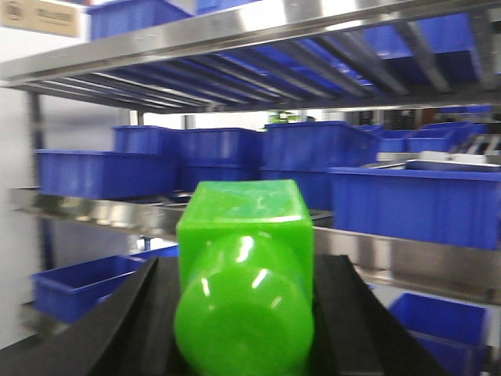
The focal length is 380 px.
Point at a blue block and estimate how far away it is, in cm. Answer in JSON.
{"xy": [315, 145], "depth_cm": 131.8}
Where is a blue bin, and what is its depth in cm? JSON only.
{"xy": [70, 172], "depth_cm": 153.0}
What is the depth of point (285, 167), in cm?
136.6
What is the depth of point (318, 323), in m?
0.091
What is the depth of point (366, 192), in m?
0.940
